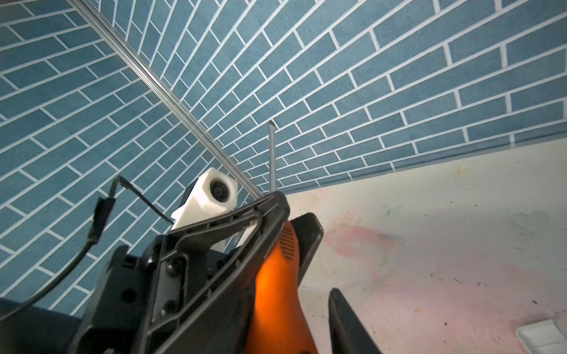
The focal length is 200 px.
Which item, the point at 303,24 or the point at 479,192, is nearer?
the point at 479,192

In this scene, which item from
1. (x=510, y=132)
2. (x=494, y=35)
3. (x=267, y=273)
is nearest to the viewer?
(x=267, y=273)

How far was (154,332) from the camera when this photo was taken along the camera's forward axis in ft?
0.27

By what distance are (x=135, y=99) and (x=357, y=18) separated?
67.2 centimetres

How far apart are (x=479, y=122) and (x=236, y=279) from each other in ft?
1.70

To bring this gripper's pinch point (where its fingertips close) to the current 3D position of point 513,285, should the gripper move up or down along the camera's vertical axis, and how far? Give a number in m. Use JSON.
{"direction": "down", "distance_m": 0.067}

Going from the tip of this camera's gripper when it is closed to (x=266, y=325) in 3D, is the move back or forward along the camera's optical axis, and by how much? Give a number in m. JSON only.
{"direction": "back", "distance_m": 0.024}

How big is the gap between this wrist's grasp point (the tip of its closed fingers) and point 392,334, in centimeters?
29.2

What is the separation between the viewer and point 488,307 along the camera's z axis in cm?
25.1

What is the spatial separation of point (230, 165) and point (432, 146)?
2.226 feet

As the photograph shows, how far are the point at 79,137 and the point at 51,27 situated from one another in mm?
275

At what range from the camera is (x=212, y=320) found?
0.281 ft

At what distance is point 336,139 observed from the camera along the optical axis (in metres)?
0.55

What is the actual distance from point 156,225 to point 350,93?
658 mm

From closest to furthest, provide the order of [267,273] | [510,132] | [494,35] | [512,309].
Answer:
[267,273], [512,309], [494,35], [510,132]

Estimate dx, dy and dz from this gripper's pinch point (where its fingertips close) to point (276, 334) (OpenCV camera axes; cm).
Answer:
(-0.3, -0.3, -2.6)

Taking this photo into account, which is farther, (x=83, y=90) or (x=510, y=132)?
(x=83, y=90)

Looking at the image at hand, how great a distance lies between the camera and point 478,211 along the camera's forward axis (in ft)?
1.09

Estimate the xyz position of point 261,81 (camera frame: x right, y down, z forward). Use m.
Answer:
(-0.070, -0.255, 0.524)

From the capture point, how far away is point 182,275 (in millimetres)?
105

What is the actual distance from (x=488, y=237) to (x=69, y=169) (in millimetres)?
890

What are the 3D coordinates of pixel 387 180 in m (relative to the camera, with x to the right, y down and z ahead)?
(0.247, -0.011, 0.502)

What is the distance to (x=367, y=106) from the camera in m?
0.46

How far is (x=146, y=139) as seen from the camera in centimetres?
64.1

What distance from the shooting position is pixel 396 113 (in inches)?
17.34

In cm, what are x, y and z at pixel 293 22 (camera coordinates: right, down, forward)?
(0.9, -30.7, 40.2)

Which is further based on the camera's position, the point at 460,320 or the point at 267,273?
the point at 460,320
